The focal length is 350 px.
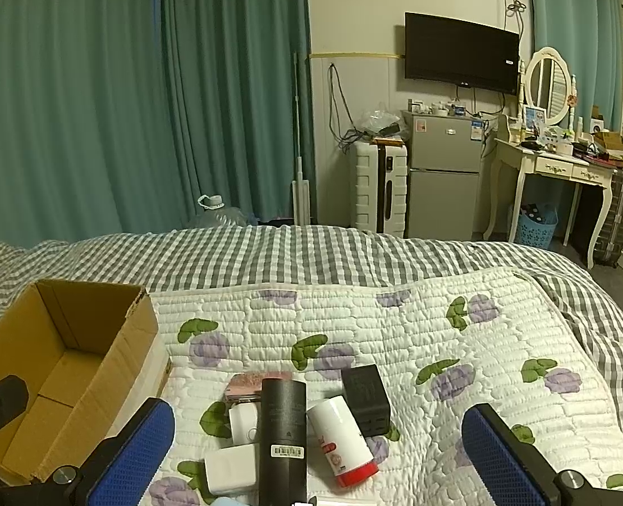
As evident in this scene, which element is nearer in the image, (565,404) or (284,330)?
(565,404)

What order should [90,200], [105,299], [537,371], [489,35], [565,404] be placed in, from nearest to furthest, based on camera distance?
[565,404] < [537,371] < [105,299] < [90,200] < [489,35]

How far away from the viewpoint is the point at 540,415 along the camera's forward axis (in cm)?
22.6

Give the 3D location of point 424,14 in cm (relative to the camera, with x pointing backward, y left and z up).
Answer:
(-161.2, -63.5, 143.2)

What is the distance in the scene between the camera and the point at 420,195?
1793 millimetres

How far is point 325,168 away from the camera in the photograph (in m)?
2.183

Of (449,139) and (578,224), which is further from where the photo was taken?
(578,224)

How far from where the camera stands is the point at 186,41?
1866 mm

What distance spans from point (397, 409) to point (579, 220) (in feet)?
7.925

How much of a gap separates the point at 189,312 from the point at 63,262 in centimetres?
38.3

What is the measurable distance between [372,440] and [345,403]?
46mm

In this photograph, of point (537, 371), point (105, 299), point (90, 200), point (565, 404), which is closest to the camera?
point (565, 404)

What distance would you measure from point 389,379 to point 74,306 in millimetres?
379

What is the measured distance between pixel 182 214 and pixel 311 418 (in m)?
2.206

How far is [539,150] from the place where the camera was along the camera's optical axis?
5.000 ft

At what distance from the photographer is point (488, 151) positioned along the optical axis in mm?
1888

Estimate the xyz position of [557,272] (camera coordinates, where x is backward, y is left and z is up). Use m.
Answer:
(-0.451, -0.389, -0.018)

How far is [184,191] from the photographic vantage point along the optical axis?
2.258m

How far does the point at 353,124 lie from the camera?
6.663 feet

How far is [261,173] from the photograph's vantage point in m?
2.230

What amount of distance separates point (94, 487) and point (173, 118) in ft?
7.781

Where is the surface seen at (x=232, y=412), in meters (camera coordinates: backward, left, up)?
(-0.281, 0.072, -0.141)

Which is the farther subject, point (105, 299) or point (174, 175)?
point (174, 175)
